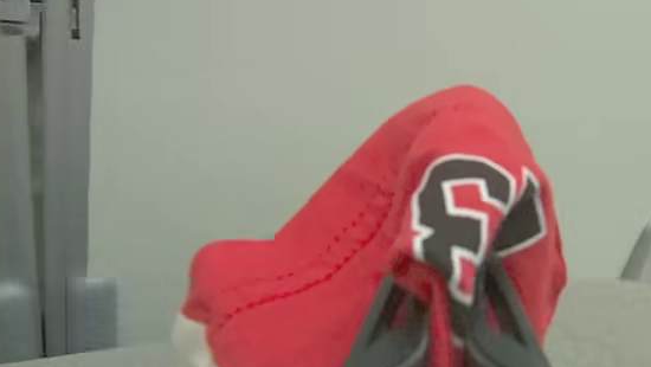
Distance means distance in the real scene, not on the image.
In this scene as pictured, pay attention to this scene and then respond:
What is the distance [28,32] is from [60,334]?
0.951 ft

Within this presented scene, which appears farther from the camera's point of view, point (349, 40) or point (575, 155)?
point (575, 155)

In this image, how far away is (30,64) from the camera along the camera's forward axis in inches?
19.60

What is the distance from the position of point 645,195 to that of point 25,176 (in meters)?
0.890

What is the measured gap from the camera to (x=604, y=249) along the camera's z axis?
0.937 m

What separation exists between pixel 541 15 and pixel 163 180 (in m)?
0.458

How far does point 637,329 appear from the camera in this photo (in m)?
0.474

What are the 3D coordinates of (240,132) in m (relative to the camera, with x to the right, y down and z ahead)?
(-0.079, -0.049, 0.587)

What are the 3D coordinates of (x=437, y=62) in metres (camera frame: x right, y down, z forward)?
(0.125, -0.135, 0.639)

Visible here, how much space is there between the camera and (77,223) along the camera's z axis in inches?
22.31

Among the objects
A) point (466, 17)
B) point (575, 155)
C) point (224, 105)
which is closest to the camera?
point (224, 105)

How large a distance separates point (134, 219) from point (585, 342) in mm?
427

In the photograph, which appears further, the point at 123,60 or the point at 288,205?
the point at 288,205

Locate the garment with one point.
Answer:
(332, 332)

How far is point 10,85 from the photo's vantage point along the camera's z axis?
1.630ft

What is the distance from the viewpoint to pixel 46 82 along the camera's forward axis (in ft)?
1.665

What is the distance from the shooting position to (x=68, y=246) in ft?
1.876

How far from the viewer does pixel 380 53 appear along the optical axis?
1.999 ft
